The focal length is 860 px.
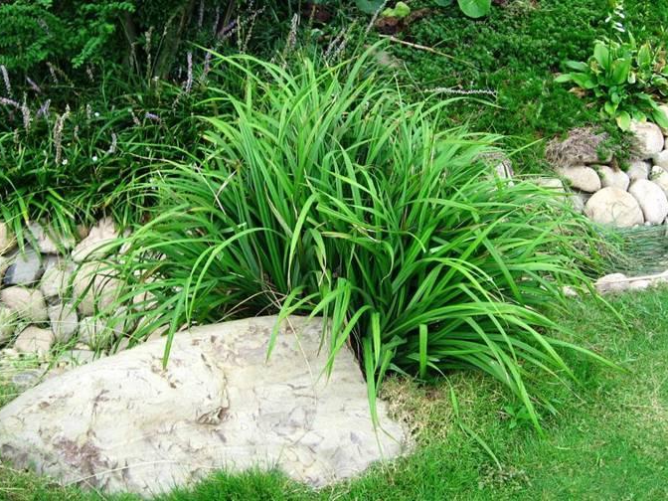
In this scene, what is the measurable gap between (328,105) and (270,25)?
7.37 feet

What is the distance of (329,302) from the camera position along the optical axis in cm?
367

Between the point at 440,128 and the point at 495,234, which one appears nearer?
the point at 495,234

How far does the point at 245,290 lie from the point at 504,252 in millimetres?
1220

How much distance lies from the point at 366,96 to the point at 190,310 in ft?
4.92

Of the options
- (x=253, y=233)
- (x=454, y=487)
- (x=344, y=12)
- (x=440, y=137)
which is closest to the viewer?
(x=454, y=487)

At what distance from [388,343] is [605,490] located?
1055 mm

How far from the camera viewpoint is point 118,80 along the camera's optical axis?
227 inches

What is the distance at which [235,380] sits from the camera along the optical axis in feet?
11.7

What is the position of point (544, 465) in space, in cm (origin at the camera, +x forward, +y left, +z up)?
(346, -84, -86)

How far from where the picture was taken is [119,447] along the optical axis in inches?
131

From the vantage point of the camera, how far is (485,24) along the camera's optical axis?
6.93m

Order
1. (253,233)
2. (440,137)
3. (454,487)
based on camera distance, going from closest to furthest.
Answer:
1. (454,487)
2. (253,233)
3. (440,137)

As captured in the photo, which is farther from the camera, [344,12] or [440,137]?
[344,12]

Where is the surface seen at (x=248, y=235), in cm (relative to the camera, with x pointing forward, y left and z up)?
(390, 39, 7)

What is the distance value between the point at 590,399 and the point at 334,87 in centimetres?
193

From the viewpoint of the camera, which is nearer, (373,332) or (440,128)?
(373,332)

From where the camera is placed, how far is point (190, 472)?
3307 mm

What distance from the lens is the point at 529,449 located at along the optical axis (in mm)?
3532

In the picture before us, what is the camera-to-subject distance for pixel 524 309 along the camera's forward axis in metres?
3.61

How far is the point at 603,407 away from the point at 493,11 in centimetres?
424

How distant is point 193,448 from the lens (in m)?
3.36

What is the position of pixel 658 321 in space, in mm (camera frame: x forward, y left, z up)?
(4376, -1645, -360)
